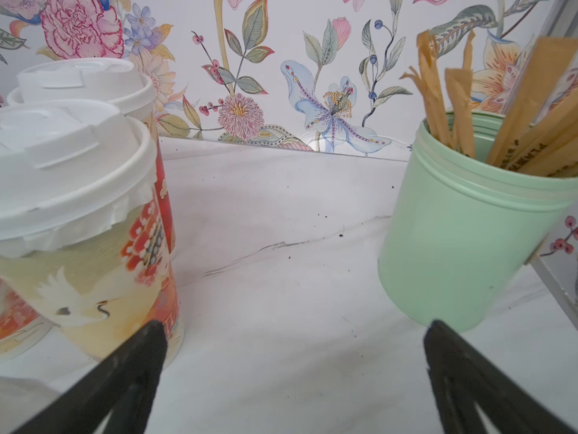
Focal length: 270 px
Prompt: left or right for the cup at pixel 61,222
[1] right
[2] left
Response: 2

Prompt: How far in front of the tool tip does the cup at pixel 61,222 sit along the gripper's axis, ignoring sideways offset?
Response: 0.020 m.

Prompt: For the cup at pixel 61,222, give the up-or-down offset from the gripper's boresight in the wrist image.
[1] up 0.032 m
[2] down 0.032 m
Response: 1

